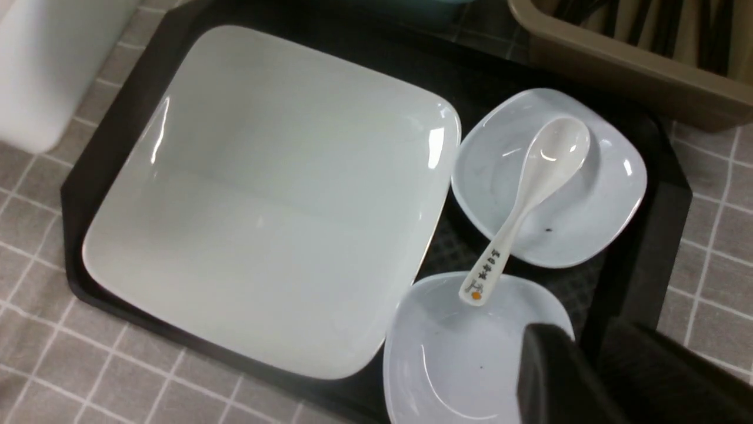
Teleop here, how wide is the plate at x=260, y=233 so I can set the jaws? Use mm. 244
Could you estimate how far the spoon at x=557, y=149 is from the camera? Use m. 0.411
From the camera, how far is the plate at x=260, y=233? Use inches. 16.2
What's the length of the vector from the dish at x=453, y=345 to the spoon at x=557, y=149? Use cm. 16.9
